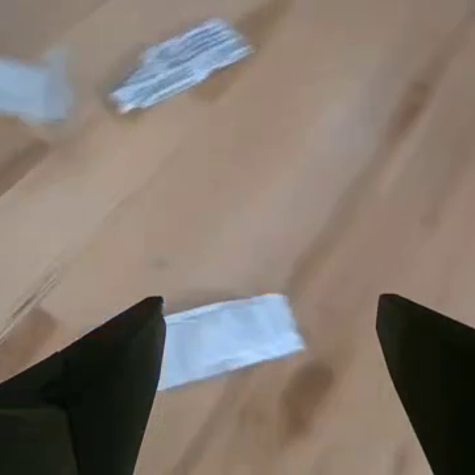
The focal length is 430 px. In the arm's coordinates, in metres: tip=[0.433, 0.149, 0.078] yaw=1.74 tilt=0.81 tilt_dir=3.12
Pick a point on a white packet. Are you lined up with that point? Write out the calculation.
White packet: pixel (226, 337)
Going straight down, the gripper lands at: (227, 358)
Gap right in the picture ≈ -0.001 m
Gap up in the picture ≈ 0.009 m
Picture right, in the arm's axes = (cos(yaw), sin(yaw)) = (cos(1.74), sin(1.74)) = (-0.168, 0.986)
Picture up, in the arm's axes = (-sin(yaw), cos(yaw)) = (-0.986, -0.168)
Move = gap right * picture right + gap up * picture up = -0.001 * (-0.168, 0.986) + 0.009 * (-0.986, -0.168) = (-0.009, -0.002) m
Goal = tip + move = (0.433, 0.149) + (-0.009, -0.002) = (0.424, 0.147) m
Distance to move = sqrt((-0.009)^2 + (-0.002)^2) = 0.009 m
Lined up (within 0.02 m)? 0.009 < 0.02, so yes
